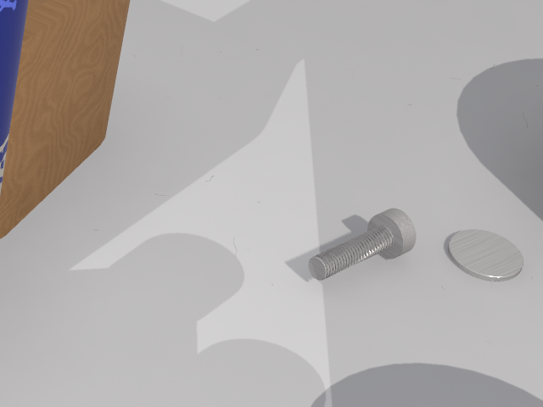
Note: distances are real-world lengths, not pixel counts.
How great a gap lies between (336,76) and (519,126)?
70 mm

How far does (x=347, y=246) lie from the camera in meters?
0.584

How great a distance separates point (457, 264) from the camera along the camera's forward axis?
606mm

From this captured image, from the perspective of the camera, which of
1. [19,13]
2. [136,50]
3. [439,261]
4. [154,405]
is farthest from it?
[136,50]

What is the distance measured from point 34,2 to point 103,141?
51mm

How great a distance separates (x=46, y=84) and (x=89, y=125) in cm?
5.1

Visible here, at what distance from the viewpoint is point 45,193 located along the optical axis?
0.590 meters

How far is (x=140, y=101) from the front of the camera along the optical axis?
0.648 meters

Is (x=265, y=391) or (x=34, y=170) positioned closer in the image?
(x=265, y=391)

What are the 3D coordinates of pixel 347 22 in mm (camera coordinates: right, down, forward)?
(29, -70, 722)

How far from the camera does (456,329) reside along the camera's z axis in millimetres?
579

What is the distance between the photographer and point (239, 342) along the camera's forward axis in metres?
0.553

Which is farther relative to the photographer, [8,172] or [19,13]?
[8,172]

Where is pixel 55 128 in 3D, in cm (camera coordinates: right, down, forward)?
(-6.7, -2.3, 57.5)

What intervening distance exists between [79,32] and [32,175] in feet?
0.155

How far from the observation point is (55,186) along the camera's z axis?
596mm

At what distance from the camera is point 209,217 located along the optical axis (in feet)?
1.972
